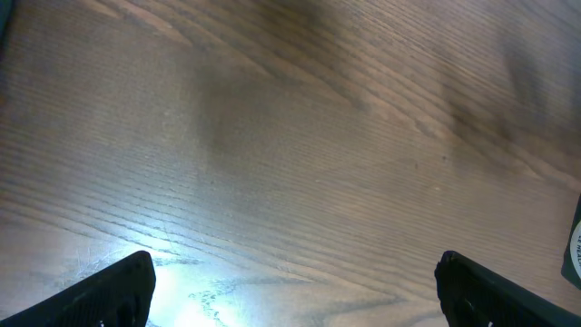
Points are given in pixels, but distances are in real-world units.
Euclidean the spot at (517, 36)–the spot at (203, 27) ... 38 centimeters
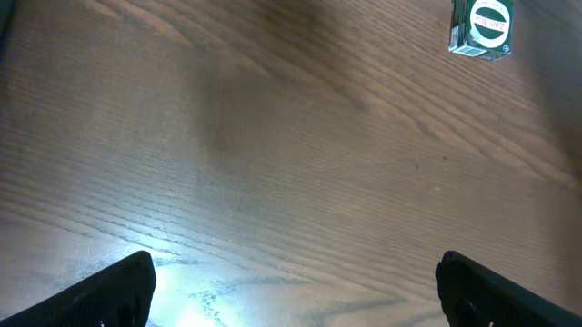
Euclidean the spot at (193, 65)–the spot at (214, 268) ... 18 centimeters
